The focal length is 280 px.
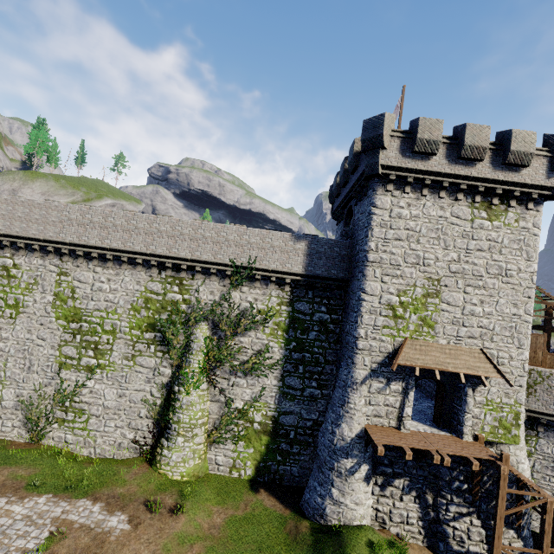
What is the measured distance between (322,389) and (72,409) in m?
16.6

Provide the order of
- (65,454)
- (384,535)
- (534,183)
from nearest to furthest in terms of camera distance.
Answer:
1. (384,535)
2. (534,183)
3. (65,454)

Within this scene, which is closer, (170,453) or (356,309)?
(356,309)

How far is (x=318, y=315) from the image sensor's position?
18.5 meters

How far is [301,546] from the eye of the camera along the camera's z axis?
14.0 meters

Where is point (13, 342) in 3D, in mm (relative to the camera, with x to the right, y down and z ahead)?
(-17619, 4369, 18516)

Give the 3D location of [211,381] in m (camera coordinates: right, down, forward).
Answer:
(-4.23, 6.75, 17.94)

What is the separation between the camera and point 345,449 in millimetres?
14859

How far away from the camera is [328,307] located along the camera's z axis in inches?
731

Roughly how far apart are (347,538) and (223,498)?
288 inches

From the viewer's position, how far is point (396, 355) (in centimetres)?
1492

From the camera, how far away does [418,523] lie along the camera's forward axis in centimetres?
1496

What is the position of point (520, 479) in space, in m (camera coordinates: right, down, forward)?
(13.00, 10.83, 14.78)

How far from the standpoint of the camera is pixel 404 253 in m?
15.7

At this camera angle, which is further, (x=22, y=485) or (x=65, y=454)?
(x=65, y=454)

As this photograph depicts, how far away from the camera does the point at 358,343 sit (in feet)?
51.0

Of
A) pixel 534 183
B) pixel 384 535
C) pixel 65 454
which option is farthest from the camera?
pixel 65 454

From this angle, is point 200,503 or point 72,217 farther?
point 72,217

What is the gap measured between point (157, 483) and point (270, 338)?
10.5m

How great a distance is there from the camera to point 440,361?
1491 centimetres

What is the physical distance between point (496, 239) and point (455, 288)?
3.68m

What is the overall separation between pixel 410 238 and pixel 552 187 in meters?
8.16

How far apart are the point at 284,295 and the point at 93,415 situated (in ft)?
49.0
